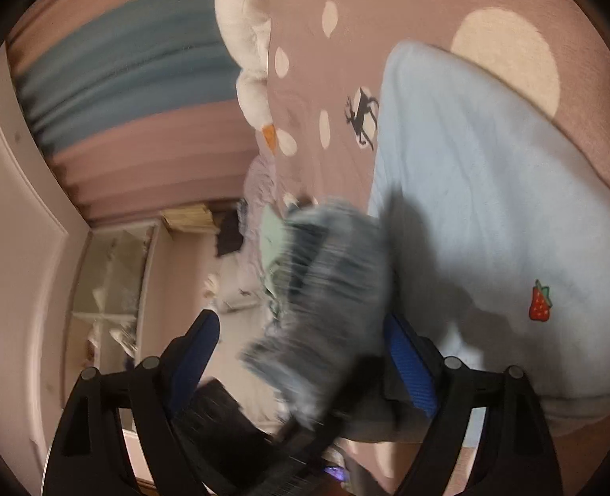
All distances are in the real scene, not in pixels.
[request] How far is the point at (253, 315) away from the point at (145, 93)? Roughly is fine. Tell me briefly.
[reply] Roughly 1.5 metres in a straight line.
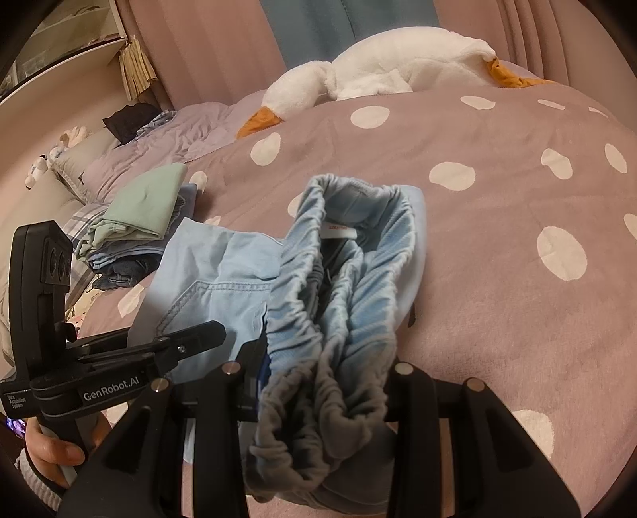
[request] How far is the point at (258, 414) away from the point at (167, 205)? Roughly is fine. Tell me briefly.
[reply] Roughly 0.4 metres in a straight line.
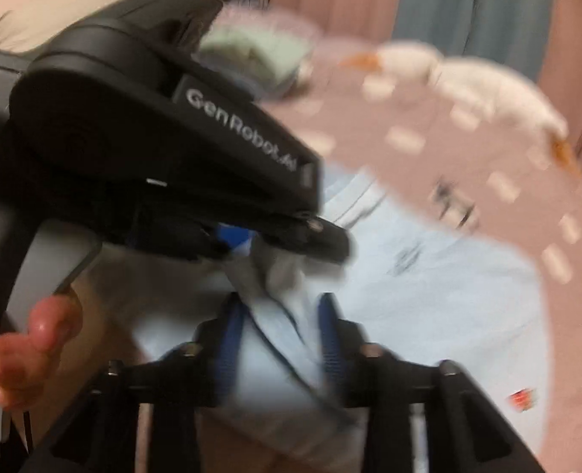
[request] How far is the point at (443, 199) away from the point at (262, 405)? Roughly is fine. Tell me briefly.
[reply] Roughly 0.3 metres in a straight line.
